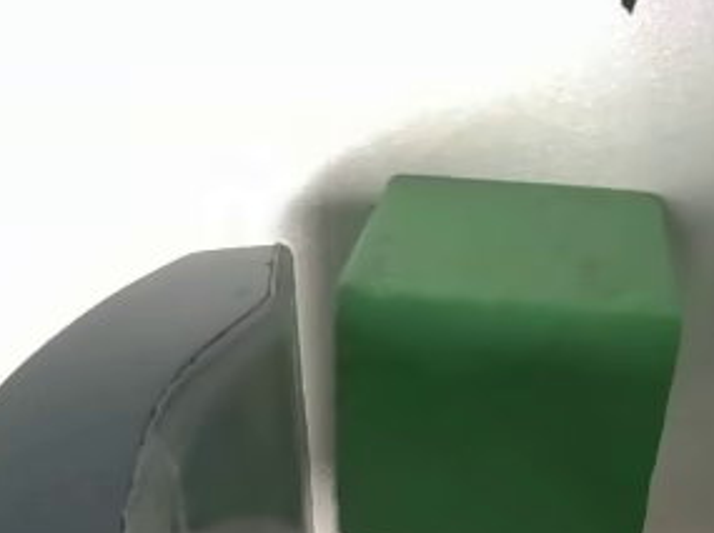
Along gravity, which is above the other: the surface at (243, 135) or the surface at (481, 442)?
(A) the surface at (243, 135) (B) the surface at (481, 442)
B
